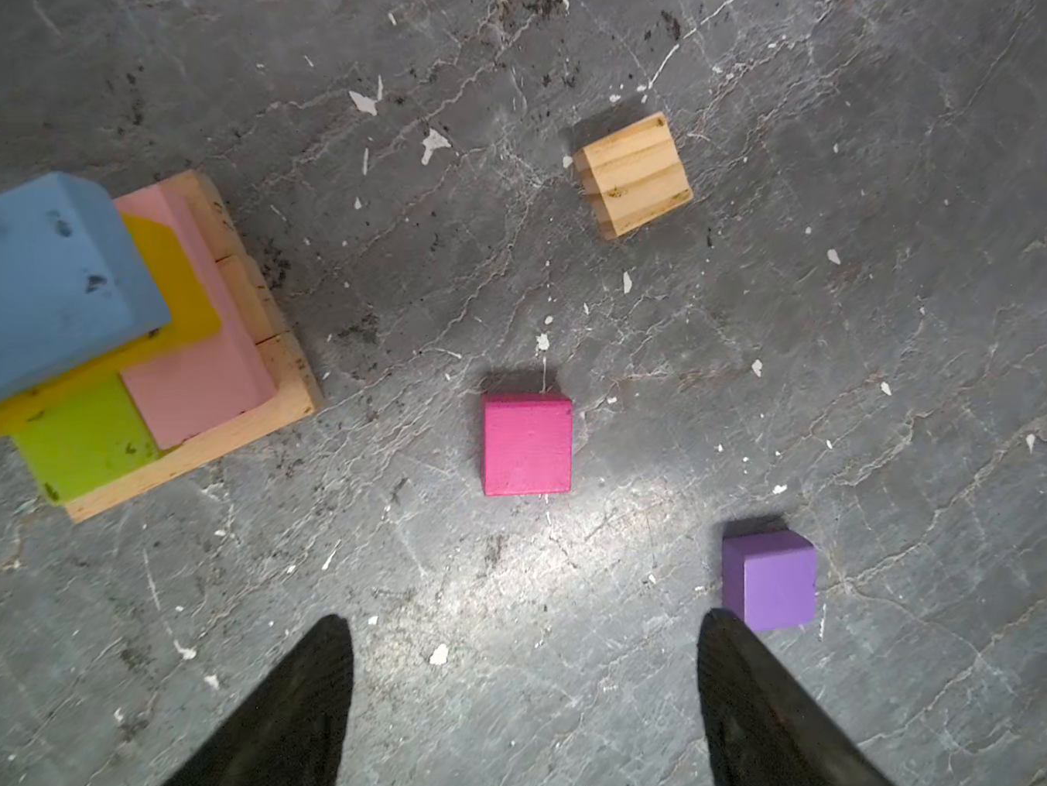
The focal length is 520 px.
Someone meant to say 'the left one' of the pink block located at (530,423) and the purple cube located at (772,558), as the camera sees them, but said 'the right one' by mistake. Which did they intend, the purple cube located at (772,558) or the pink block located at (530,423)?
the pink block
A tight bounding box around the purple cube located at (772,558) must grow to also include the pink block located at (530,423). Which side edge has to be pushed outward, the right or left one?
left
